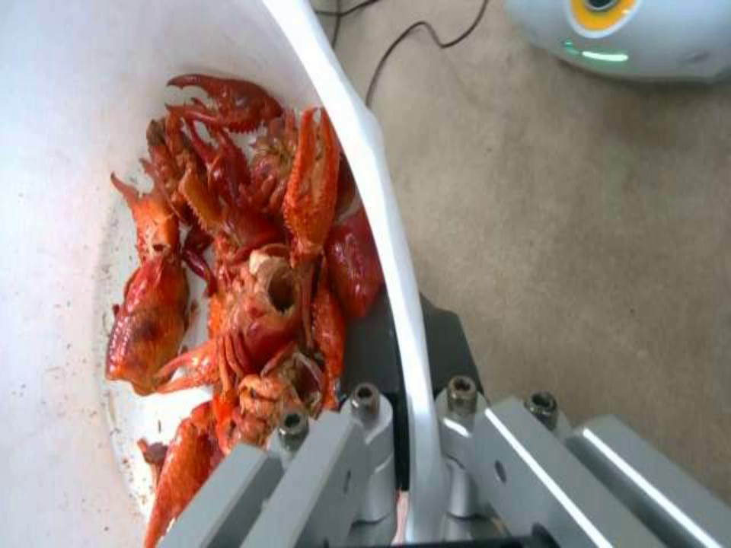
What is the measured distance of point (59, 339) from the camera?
0.203 metres

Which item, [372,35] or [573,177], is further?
[372,35]

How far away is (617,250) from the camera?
0.716 metres

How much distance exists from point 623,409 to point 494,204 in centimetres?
41.7

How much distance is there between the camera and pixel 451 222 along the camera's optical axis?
985 mm

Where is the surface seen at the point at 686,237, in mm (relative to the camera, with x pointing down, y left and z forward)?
(-49, -556, 640)

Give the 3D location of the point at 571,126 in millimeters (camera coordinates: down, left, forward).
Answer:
(-225, -418, 752)

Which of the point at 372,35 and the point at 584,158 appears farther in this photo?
the point at 372,35

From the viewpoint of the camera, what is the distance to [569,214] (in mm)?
771

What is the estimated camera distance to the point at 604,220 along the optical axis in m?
0.727

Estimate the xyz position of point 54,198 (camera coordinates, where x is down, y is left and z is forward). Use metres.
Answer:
(-0.030, 0.163, 0.193)

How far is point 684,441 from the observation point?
2.197 feet

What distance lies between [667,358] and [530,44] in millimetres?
537

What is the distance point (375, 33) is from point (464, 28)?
1.007ft

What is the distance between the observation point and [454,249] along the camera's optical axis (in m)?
0.986

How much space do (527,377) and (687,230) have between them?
1.251 ft

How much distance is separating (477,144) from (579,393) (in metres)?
0.483

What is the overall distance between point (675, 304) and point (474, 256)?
0.405 metres

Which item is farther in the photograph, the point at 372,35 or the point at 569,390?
the point at 372,35

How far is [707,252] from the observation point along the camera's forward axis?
622 mm

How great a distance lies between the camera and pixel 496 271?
0.906 m
